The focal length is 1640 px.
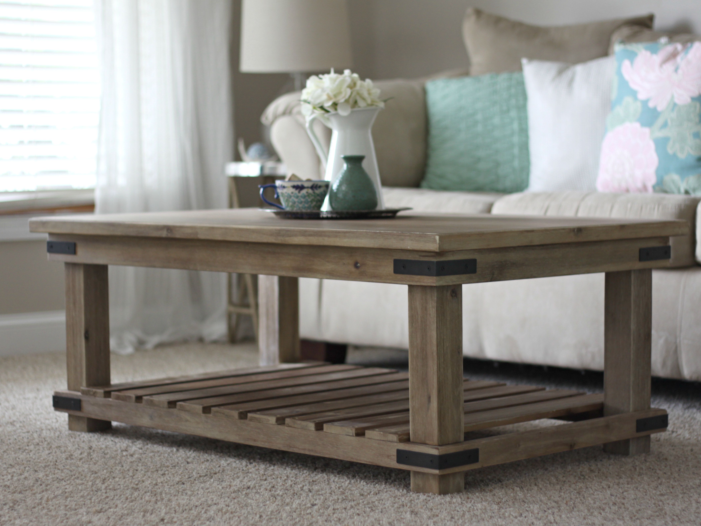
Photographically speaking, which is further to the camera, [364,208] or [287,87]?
[287,87]

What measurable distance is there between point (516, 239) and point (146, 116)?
309 centimetres

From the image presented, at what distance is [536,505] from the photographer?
8.11 feet

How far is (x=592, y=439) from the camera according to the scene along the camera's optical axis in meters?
2.89

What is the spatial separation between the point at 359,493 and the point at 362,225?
46cm

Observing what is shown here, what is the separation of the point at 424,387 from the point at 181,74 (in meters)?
3.14

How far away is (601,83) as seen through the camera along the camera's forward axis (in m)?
4.56

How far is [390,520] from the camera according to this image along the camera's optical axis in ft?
7.77

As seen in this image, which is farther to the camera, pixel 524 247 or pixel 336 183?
pixel 336 183

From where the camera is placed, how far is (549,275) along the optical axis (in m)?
2.67

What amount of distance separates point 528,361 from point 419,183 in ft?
4.22

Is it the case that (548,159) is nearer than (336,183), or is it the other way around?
(336,183)

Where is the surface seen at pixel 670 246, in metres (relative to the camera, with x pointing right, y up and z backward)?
(0.58, 0.03, -2.97)

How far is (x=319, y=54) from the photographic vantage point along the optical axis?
541cm

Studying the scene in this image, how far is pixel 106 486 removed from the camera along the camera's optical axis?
2687mm

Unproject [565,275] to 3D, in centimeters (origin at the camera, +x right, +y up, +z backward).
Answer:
(36, -2, -277)

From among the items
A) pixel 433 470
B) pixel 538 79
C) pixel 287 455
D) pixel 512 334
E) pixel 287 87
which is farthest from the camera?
pixel 287 87

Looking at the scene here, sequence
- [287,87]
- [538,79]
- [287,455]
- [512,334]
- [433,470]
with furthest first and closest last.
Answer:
[287,87]
[538,79]
[512,334]
[287,455]
[433,470]

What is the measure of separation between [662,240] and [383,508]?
0.84 meters

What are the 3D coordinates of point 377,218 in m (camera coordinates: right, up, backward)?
(0.05, 0.09, -3.21)

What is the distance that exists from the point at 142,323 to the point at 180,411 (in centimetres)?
244

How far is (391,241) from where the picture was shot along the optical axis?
246cm

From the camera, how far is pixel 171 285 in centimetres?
552
